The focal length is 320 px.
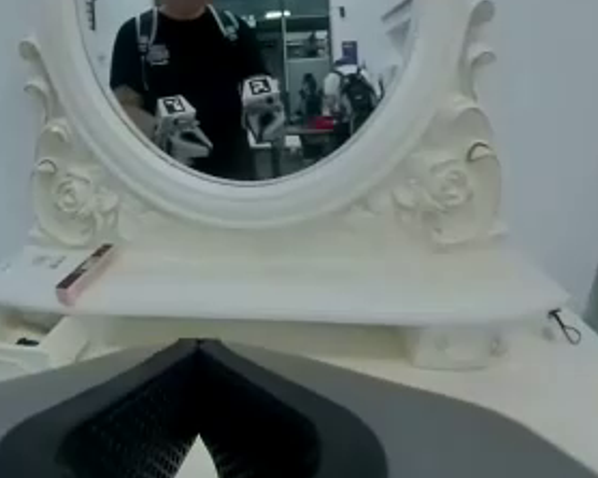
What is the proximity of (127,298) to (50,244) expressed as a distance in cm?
19.7

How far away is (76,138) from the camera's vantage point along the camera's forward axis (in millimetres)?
347

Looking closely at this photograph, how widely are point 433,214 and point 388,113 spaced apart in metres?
0.141

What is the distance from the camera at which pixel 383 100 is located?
0.394 m

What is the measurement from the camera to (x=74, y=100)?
12.62 inches

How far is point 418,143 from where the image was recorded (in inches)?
15.27

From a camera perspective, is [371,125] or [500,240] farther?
[500,240]

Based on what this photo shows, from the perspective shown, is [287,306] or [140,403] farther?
[287,306]

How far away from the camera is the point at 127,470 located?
66 mm

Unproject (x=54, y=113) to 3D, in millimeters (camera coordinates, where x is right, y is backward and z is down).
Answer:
(-322, -331, -163)

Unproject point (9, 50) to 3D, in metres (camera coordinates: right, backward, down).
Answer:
(-0.430, -0.312, -0.279)

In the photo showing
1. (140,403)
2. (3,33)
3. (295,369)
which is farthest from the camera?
(3,33)

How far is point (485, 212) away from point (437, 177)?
8.7 cm

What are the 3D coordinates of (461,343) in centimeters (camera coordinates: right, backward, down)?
(18.4, -36.7, 11.8)

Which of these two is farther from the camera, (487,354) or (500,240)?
(500,240)

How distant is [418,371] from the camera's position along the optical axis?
386mm

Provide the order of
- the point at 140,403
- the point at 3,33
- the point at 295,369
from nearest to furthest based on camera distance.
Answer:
the point at 140,403, the point at 295,369, the point at 3,33

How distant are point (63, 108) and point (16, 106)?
0.138 meters

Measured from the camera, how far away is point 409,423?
0.221 ft

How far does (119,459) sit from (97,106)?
1.334ft

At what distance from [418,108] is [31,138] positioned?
56.0cm

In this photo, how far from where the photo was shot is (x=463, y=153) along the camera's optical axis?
0.401 metres

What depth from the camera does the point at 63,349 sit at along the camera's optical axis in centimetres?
30.7
